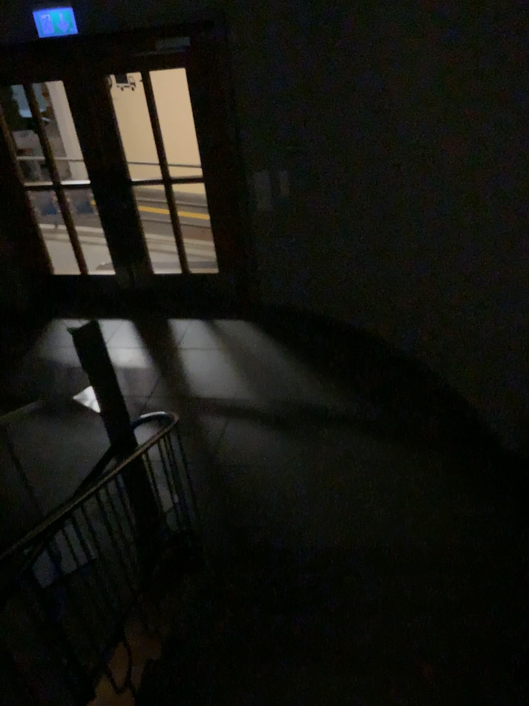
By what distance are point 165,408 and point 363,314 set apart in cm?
178

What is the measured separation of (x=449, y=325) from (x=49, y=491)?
9.38 feet

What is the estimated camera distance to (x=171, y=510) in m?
3.48

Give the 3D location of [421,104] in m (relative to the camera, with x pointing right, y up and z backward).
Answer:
(0.94, 1.43, -3.52)

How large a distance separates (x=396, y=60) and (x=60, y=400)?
3.42 meters

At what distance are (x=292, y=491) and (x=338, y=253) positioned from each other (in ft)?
6.70

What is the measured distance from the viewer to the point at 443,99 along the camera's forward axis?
3.35m

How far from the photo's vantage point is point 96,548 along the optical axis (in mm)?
2461

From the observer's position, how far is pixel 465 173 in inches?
133

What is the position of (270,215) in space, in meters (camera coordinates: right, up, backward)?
(0.06, 1.10, -5.00)

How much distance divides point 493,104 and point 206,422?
2.68 meters

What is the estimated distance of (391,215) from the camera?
414 cm

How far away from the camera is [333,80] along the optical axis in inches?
158

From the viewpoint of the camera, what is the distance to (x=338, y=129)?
4180mm

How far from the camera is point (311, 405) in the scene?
4.29 metres

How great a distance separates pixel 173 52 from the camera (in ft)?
15.0

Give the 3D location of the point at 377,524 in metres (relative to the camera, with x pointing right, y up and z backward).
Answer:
(0.64, -1.00, -3.32)
